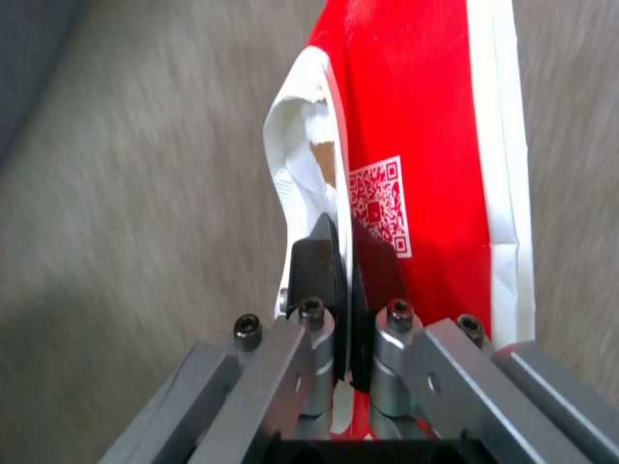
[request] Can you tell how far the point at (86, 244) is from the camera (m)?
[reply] 0.296 m.
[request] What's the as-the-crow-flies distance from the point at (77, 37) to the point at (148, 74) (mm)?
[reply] 94 mm.
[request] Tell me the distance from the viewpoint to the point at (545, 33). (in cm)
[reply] 26.4 cm.
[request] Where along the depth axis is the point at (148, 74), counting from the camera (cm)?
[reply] 34.8 cm.
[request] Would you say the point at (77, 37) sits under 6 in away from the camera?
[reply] No.
